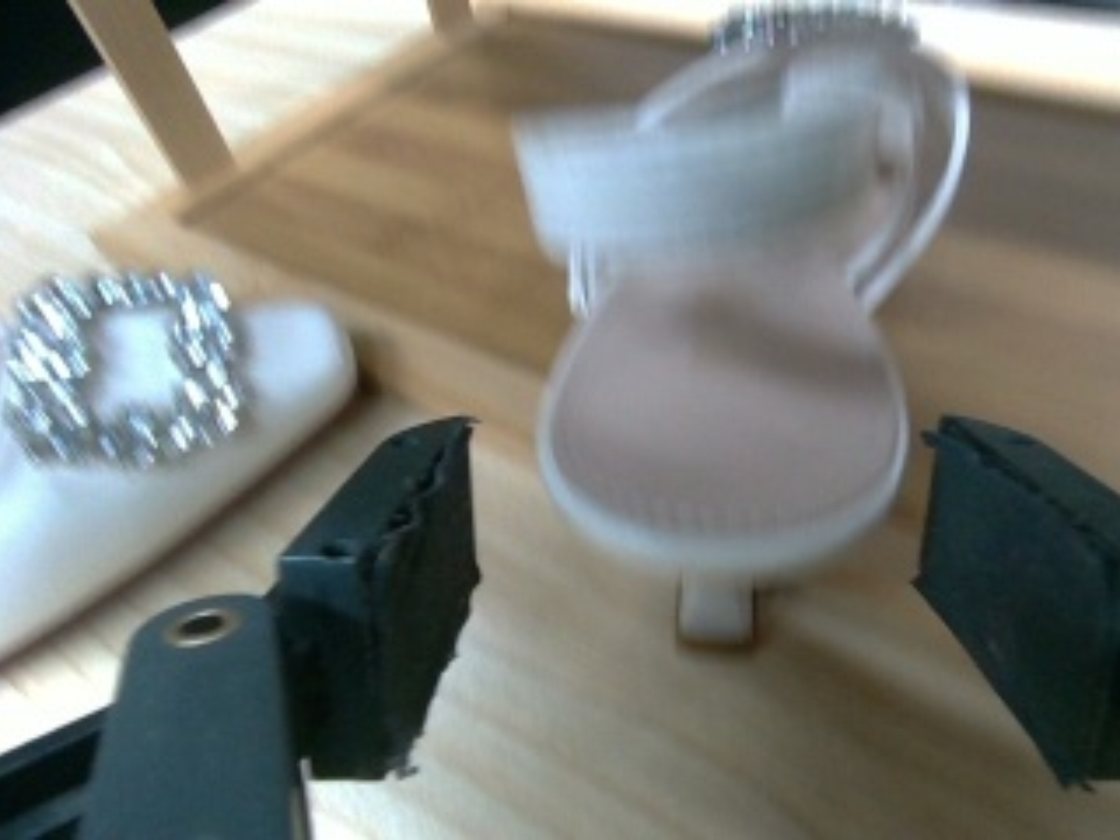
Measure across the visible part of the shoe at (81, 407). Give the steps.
Physical size ≈ 6.4 cm
Edges: (40, 293), (139, 566)
Apparent size = √((139 − 40)² + (566 − 293)²) = 290 px
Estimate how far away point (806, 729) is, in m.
0.138
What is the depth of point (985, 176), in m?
0.237
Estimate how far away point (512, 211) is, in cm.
24.8
